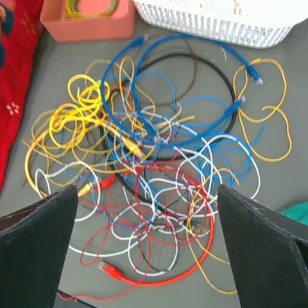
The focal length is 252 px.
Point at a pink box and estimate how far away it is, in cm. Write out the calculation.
Position in the image: (86, 26)
Opposite edges: (40, 21), (135, 21)
Size in pixels = 135 - 40 = 95 px
Real size ~ 19.3 cm
Distance = focal length * real size / size in pixels = 252 * 19.3 / 95 = 51.2 cm
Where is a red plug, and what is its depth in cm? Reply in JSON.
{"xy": [111, 271], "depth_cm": 39.4}
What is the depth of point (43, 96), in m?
0.520
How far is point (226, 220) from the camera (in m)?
0.131
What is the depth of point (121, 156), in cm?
44.4
